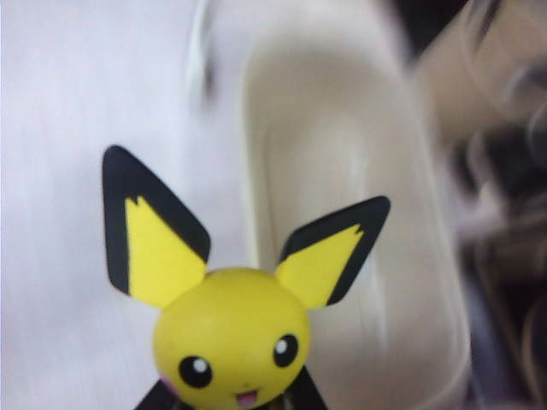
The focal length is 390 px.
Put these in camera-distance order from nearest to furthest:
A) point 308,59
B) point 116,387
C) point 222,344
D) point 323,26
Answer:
point 222,344
point 116,387
point 308,59
point 323,26

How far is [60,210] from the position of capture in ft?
0.627

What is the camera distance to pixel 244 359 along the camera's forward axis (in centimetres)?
7.6

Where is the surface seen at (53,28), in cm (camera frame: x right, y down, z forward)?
(-12.3, -9.6, 21.4)

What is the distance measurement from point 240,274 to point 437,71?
0.597 ft

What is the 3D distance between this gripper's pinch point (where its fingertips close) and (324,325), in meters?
0.130

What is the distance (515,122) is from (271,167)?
0.135m

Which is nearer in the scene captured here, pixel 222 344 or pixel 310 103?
pixel 222 344

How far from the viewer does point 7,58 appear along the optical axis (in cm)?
20.1

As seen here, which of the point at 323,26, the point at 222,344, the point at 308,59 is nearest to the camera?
the point at 222,344

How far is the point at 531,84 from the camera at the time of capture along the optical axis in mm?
212

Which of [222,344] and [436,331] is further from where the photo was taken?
[436,331]

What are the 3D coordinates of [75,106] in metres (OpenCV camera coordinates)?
(-0.107, -0.052, 0.207)

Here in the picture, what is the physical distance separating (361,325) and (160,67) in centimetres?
19.1

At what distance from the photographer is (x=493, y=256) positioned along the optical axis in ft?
0.672

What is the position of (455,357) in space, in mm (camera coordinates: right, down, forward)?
(85, 73, 186)

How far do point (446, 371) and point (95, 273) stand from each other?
174mm

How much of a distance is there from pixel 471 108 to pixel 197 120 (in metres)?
0.152

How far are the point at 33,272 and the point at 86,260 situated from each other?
0.022m

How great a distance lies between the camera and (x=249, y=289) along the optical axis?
0.274 ft

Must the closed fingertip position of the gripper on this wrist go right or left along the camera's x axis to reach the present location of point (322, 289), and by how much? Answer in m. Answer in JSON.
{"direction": "right", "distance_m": 0.020}

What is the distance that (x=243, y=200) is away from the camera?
8.87 inches

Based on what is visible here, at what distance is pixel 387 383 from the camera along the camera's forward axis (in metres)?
0.194

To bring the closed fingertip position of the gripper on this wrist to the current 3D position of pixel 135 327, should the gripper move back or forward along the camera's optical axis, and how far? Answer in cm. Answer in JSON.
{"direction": "forward", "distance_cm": 9.3}

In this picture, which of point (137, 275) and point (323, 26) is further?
point (323, 26)

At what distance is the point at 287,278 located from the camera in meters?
0.088

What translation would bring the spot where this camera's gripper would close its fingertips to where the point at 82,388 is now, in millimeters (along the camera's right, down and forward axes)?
(-78, 45, 78)
